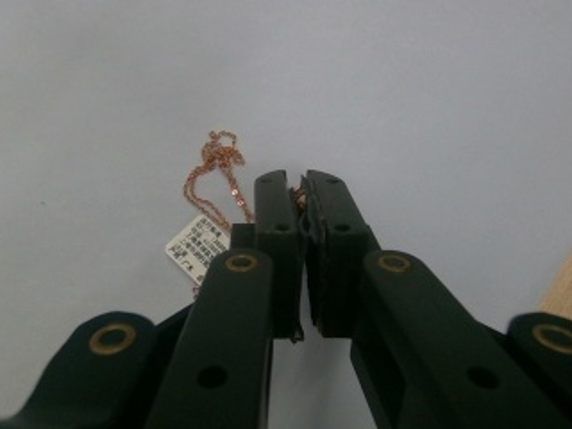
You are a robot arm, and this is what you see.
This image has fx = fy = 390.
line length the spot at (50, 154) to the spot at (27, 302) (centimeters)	4
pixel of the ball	no ball in this image
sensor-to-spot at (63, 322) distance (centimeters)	10
